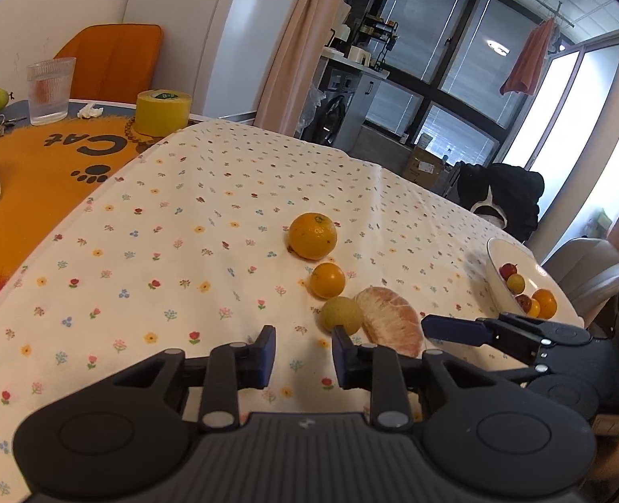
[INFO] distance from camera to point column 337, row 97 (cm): 166.9
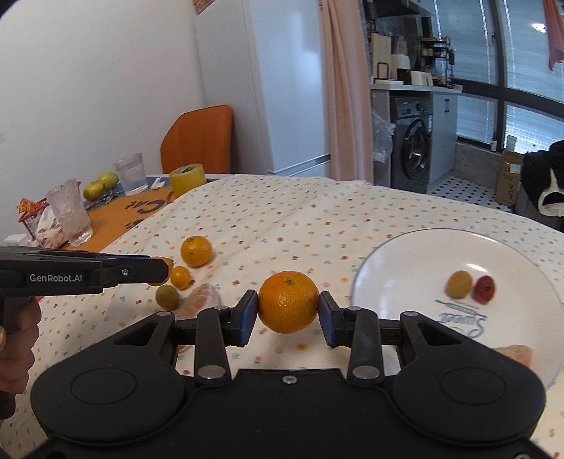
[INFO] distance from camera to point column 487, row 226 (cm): 31.1
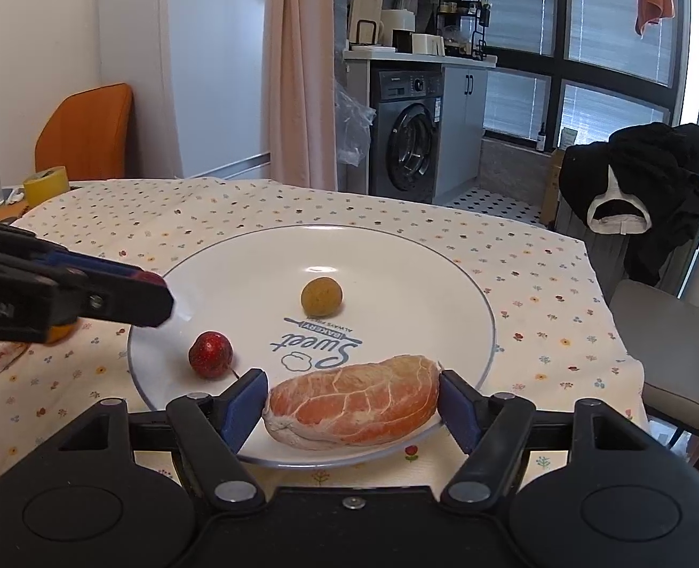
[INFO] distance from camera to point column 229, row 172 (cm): 112.7
